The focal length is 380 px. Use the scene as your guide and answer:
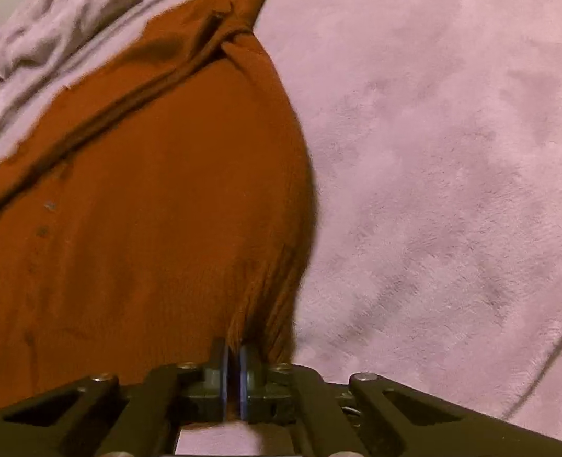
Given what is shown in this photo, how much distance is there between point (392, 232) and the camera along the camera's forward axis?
16.2cm

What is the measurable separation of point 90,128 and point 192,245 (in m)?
0.229

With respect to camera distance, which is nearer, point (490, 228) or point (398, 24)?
point (490, 228)

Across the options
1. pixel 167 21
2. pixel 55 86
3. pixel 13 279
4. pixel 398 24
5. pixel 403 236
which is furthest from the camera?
pixel 55 86

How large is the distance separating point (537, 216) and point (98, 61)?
64.1 centimetres

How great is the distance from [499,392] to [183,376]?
0.111 meters

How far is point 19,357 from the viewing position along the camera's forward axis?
23.4 centimetres

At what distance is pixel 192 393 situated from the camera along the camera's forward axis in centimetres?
8.8

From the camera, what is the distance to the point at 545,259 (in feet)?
0.407

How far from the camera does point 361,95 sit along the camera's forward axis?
210 millimetres

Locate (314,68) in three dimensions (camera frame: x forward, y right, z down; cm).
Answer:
(24.4, 2.4, -10.6)

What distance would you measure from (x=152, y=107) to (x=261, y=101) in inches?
5.17

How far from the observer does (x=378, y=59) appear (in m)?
0.220

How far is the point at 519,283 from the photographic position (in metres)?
0.128

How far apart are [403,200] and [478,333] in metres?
0.065

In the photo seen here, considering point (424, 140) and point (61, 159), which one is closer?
point (424, 140)

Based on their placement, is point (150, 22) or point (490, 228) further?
point (150, 22)

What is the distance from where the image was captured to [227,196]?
215mm

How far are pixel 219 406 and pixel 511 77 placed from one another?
0.197 metres

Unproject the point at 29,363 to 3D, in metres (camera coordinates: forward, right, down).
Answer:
(0.227, -0.181, 0.097)

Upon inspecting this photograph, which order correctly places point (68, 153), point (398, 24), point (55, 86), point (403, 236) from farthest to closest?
point (55, 86) > point (68, 153) > point (398, 24) > point (403, 236)

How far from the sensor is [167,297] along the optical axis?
0.199 meters

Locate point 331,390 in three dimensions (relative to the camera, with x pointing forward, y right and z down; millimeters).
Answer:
(85, 13, 37)
